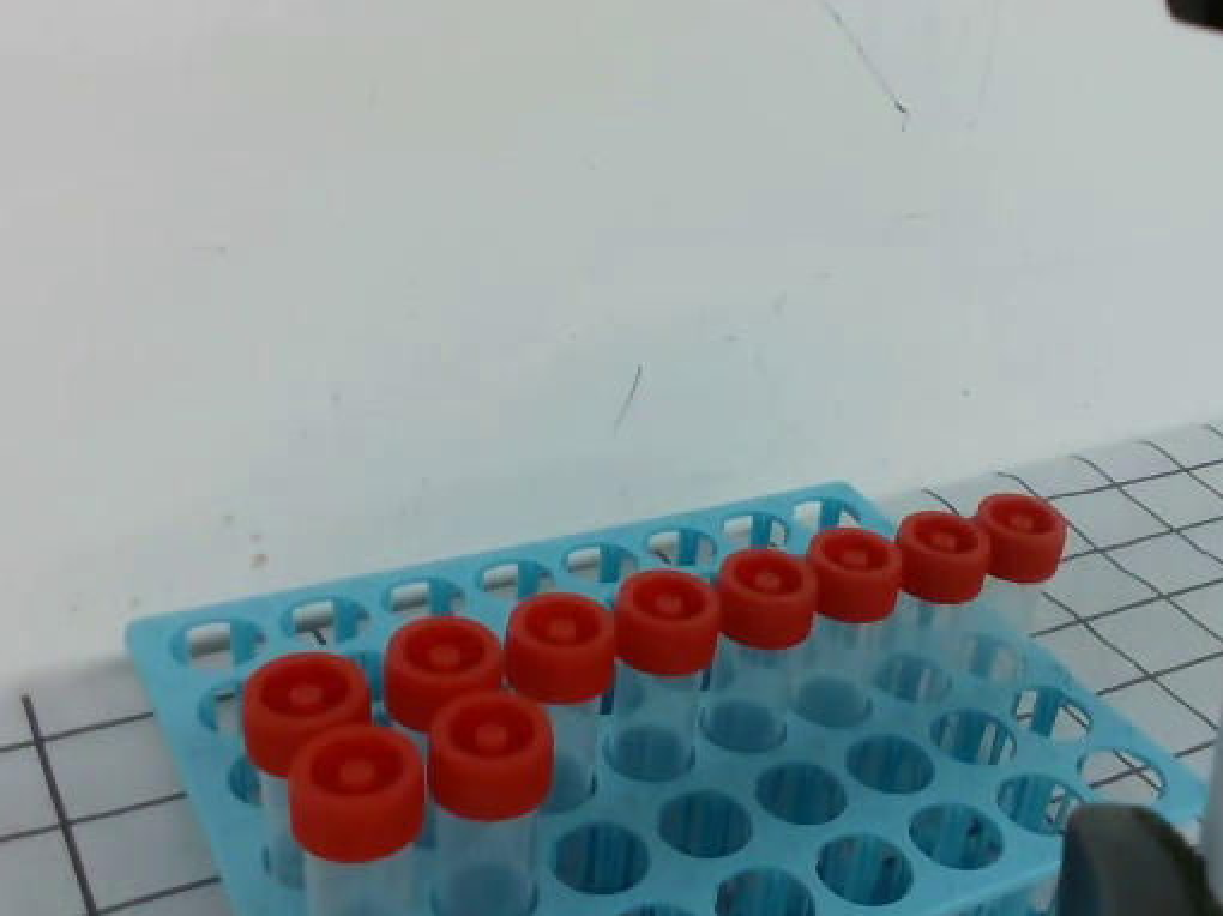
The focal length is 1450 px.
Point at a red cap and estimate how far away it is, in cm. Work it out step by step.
Pixel: (356, 780)
Opposite edges: (358, 725), (358, 862)
Size in the image = 862 - 725 = 137 px
True size ~ 3.2 cm
Distance from the camera = focal length * true size / size in the image = 1450 * 3.2 / 137 = 33.9 cm
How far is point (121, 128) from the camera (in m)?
0.429
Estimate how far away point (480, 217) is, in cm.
51.1
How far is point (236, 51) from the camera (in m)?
0.438
